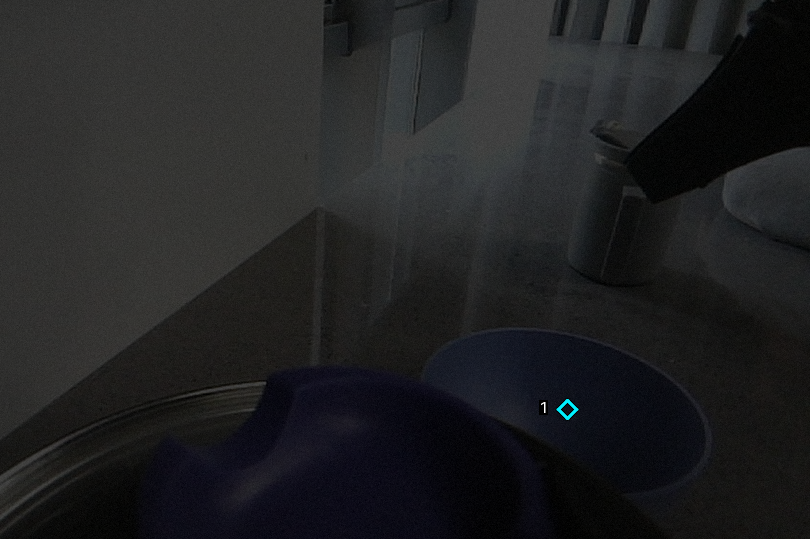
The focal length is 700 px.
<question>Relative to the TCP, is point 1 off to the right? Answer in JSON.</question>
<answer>{"result": true}</answer>
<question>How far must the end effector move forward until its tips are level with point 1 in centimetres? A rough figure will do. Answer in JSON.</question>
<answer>{"result_cm": 30}</answer>
